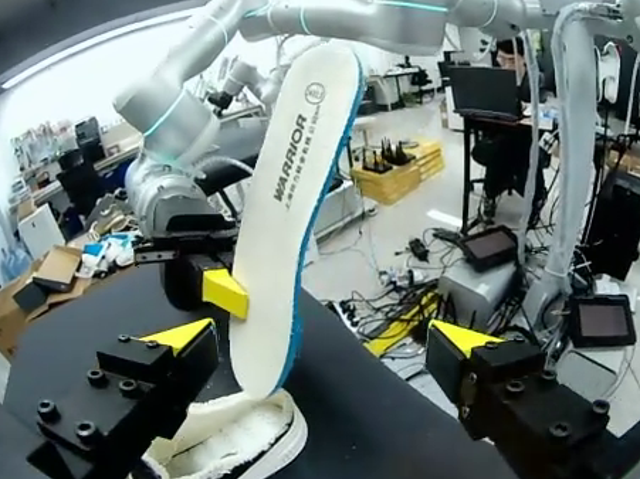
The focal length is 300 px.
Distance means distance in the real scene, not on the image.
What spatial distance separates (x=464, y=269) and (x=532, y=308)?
31.7 centimetres

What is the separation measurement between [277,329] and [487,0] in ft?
2.167

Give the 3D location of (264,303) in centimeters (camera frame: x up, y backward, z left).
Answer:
(-4.2, -19.0, 3.6)

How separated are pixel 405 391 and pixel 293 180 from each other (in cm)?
25.7

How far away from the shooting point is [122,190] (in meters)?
1.395

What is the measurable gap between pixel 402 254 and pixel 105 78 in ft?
14.814

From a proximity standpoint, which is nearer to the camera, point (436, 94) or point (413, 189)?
point (413, 189)

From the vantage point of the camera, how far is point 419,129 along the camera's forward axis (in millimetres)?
3999

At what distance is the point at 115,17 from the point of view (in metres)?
2.494

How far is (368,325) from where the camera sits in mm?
1318

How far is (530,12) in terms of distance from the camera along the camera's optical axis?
438 millimetres

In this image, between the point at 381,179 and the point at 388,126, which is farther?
the point at 388,126

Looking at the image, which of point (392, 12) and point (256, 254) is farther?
point (392, 12)

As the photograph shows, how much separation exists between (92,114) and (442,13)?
4.707 metres

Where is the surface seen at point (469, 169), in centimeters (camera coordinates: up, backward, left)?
(37.3, -145.8, -81.1)

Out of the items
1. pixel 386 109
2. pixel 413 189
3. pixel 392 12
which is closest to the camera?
pixel 392 12

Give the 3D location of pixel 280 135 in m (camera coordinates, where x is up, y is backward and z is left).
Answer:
(0.062, -0.171, 0.024)

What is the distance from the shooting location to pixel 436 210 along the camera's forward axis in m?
2.058

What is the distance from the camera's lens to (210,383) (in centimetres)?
33.3

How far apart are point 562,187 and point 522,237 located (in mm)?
343

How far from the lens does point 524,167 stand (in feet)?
4.718

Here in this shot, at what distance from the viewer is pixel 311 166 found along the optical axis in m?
0.150

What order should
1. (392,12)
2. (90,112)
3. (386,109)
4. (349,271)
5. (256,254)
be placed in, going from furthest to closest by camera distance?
(386,109) → (90,112) → (349,271) → (392,12) → (256,254)
